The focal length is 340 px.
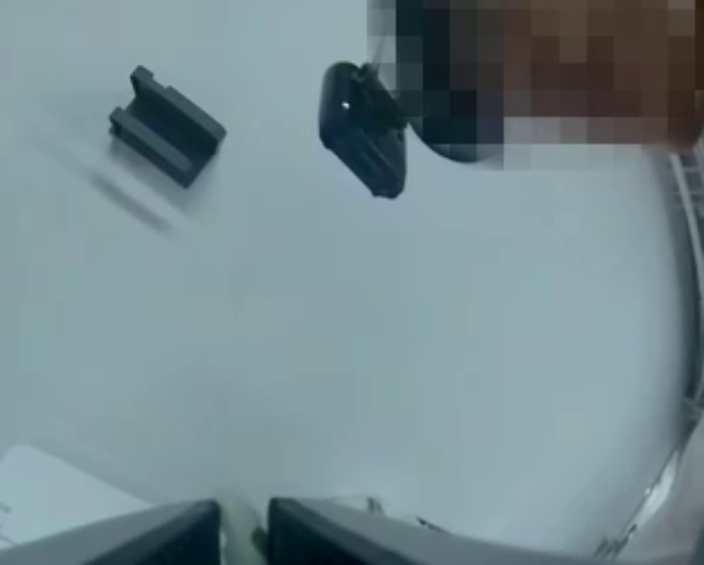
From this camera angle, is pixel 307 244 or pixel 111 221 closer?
pixel 111 221

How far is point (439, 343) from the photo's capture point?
2.797ft

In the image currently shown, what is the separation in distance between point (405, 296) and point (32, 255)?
760 millimetres

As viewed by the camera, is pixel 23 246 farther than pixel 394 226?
No

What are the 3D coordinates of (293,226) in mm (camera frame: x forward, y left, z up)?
(644, 107, 109)

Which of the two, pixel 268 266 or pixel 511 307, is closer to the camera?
pixel 268 266

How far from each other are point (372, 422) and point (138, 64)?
0.899 m

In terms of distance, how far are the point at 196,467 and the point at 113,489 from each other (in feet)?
0.649

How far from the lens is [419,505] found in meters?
0.933

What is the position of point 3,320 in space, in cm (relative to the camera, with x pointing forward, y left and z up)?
(38.9, 60.8, -4.7)

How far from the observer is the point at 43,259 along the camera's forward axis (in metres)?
0.425

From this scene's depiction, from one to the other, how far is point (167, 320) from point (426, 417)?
68.8cm

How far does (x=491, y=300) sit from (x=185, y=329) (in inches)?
29.97

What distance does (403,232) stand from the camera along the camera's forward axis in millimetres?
763

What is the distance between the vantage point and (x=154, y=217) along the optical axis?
51.9 centimetres

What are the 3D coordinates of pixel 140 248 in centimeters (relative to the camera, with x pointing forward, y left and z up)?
(51.2, 36.0, 7.0)

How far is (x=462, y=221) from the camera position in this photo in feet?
2.758

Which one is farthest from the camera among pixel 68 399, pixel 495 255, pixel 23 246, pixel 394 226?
pixel 495 255

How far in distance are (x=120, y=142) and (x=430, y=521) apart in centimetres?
131.8

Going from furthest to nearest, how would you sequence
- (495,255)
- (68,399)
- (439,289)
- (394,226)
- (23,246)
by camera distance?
(495,255)
(439,289)
(394,226)
(68,399)
(23,246)

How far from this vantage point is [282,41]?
0.600m

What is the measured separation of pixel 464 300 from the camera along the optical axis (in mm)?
874

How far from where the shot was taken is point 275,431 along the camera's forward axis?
67.4 centimetres
